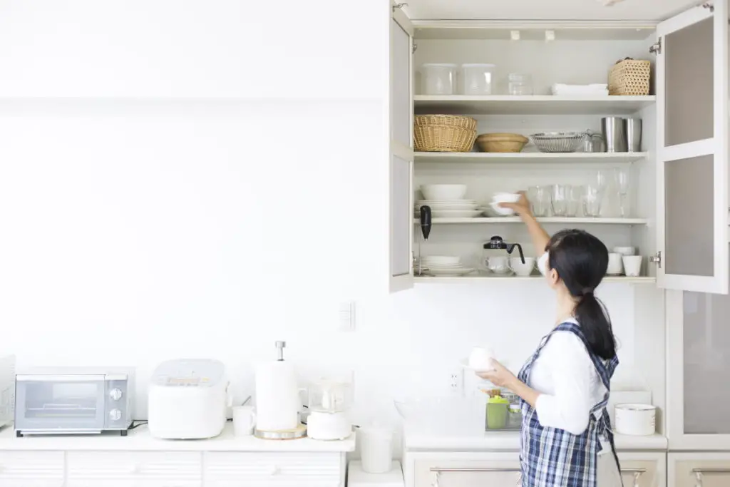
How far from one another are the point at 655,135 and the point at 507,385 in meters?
1.23

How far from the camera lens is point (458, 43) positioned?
302 cm

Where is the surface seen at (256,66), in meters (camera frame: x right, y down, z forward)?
(-0.45, -0.73, 2.96)

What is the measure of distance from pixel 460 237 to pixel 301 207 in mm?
689

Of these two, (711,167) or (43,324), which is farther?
(43,324)

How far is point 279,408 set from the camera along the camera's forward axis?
110 inches

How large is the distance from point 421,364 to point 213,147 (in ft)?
4.23

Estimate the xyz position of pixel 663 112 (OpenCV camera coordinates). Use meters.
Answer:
(1.14, -0.50, 2.76)

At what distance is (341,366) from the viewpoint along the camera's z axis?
3.09 meters

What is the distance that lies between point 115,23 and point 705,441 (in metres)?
2.84

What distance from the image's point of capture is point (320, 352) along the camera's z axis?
3088 millimetres

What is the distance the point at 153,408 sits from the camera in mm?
2756

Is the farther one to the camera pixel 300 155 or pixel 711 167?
pixel 300 155

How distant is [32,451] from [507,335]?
6.36 ft

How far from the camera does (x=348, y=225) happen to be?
309 cm

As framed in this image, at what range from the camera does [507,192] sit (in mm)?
3031

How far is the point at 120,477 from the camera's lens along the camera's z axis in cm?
271

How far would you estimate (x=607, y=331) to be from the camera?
211cm

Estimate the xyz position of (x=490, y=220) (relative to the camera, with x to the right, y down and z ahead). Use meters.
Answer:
(0.49, -0.09, 2.81)

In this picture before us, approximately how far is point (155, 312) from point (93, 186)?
606mm
